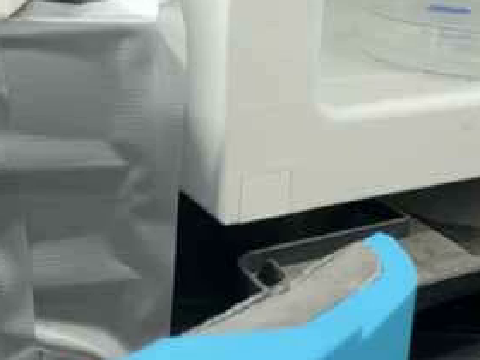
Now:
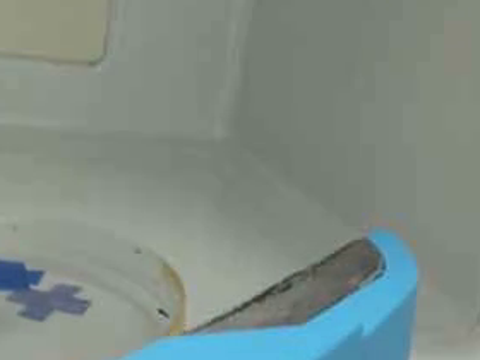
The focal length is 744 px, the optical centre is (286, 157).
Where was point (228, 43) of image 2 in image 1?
out of view
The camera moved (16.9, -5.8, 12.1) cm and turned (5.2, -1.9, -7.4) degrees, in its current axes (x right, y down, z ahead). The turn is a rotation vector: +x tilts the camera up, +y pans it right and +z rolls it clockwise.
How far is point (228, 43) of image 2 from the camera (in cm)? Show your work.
In image 1: out of view, so can't triangulate
Depth ~ 45.4 cm
